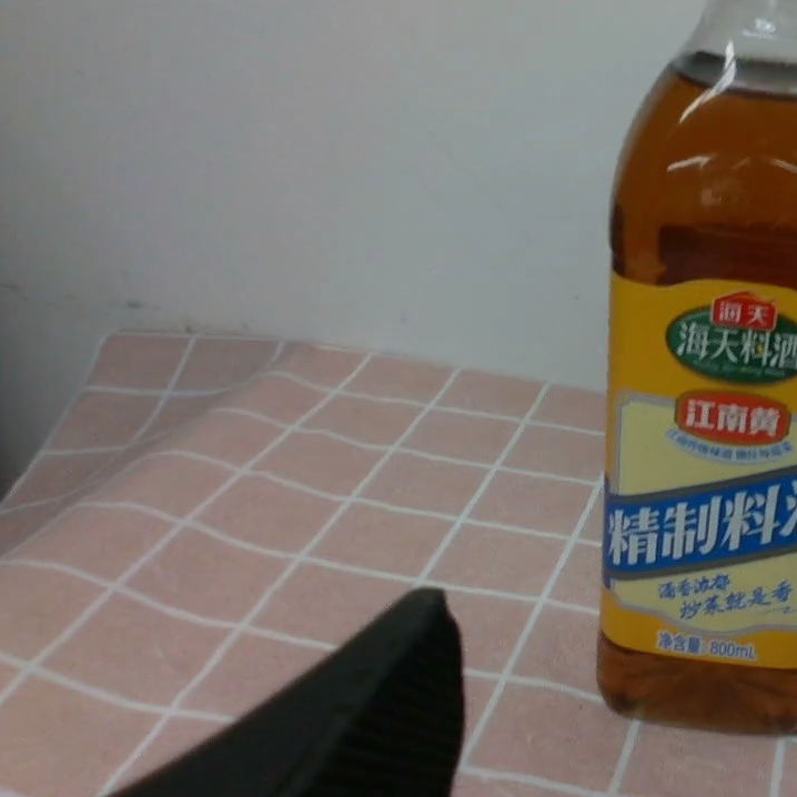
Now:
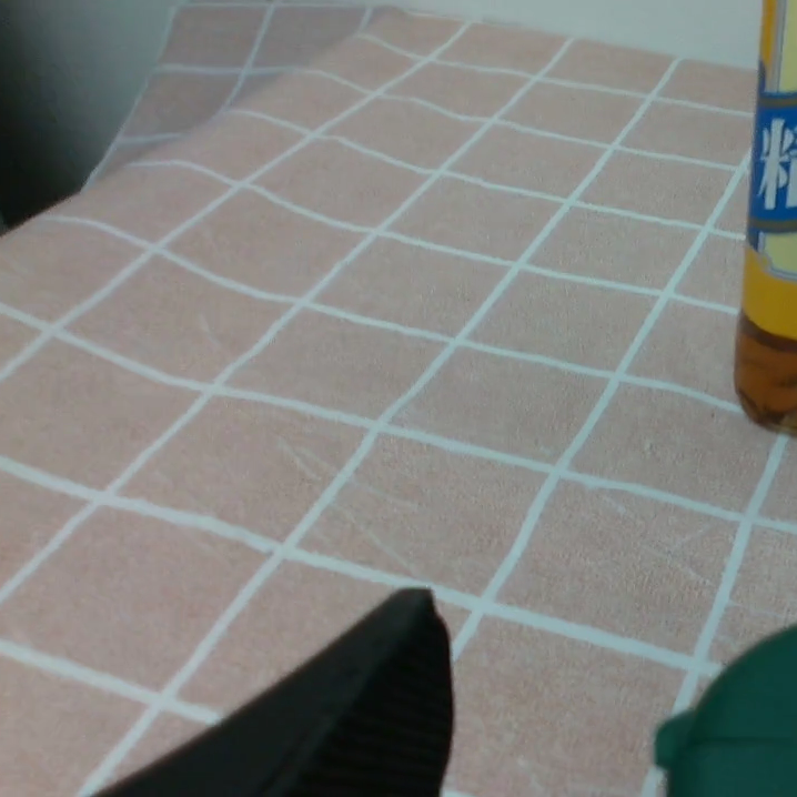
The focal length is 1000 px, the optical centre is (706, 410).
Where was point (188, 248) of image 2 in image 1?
[142, 583]
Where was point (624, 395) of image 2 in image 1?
[510, 694]
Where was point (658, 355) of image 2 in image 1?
[537, 655]
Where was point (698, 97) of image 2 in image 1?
[563, 420]
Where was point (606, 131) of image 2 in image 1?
[489, 455]
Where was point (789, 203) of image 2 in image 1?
[630, 561]
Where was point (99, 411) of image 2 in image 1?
[75, 737]
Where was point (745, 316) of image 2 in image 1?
[603, 630]
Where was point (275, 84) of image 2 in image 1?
[206, 424]
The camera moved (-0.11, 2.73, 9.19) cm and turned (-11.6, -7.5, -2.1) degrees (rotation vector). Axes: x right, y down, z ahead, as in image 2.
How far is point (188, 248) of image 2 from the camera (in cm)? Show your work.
Same point in image 1: (142, 583)
Lens distortion: small
Without the rotation = (142, 583) rotated by (11.6, 7.5, 2.1) degrees = (307, 357)
Parallax in x = 307 - 188 = 119 px
Pixels from centre = 307 - 706 = -399 px
Depth = (focal length * move right - pixels from centre * move ahead) / parallax = (1000 * (-0.11) - (-399) * 9.19) / 119 = (-110 - (-3666.81)) / 119 = 3556.81 / 119 = 29.9 cm
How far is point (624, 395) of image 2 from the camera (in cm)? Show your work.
Same point in image 1: (510, 694)
Lens distortion: small
Without the rotation = (510, 694) rotated by (11.6, 7.5, 2.1) degrees = (642, 477)
Parallax in y = 477 - 395 = 82 px
Pixels from centre = 477 - 410 = 67 px
Depth = (focal length * move down - pixels from centre * move ahead) / parallax = (1000 * 2.73 - 67 * 9.19) / 82 = (2730 - 615.73) / 82 = 2114.27 / 82 = 25.8 cm
